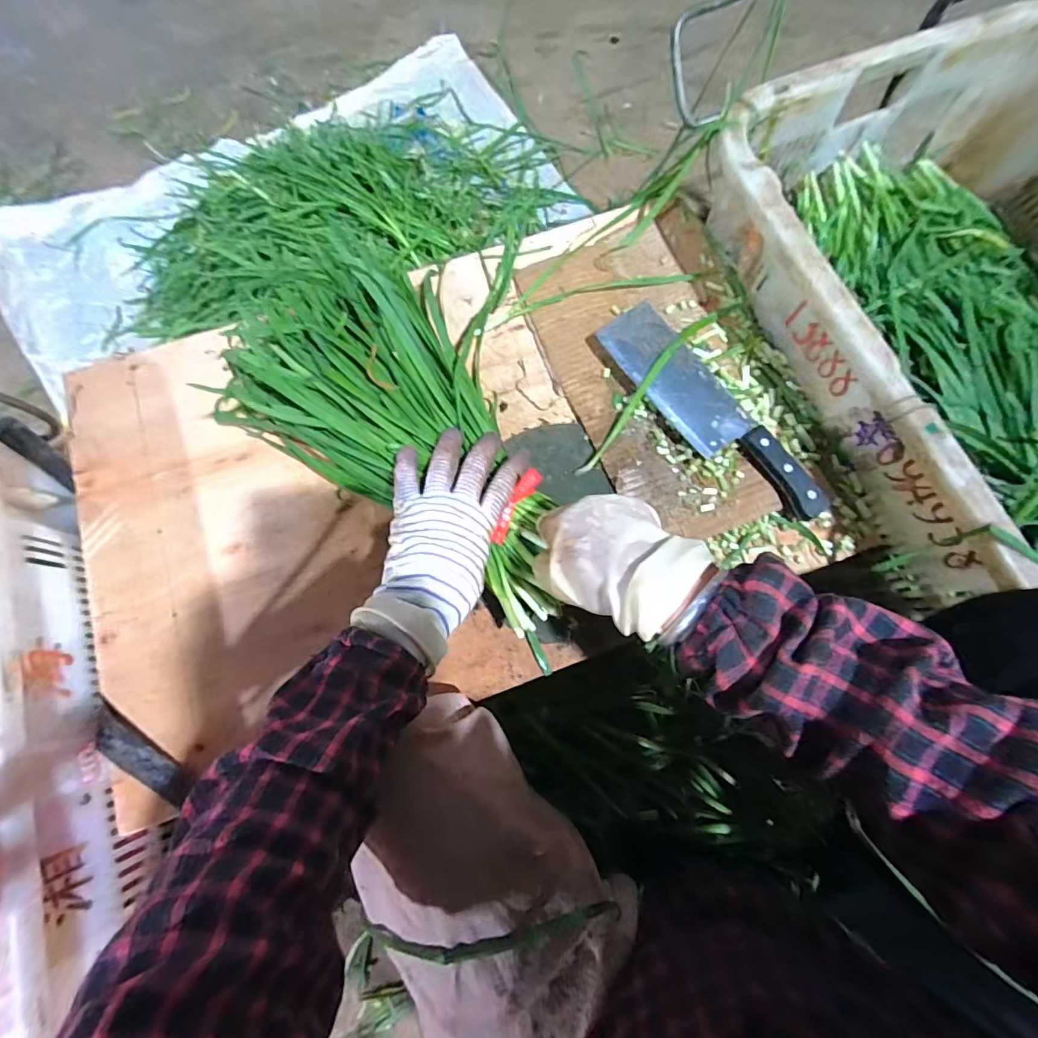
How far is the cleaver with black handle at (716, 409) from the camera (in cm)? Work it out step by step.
Edge pixels: (615, 318), (807, 520)
Physical size ≈ 28.0 cm
Apparent size = √((807 - 615)² + (520 - 318)²) = 279 px
Focal length ≈ 460 px
Depth = focal length × physical size / apparent size = 460 × 28.0 / 279 = 46.2 cm
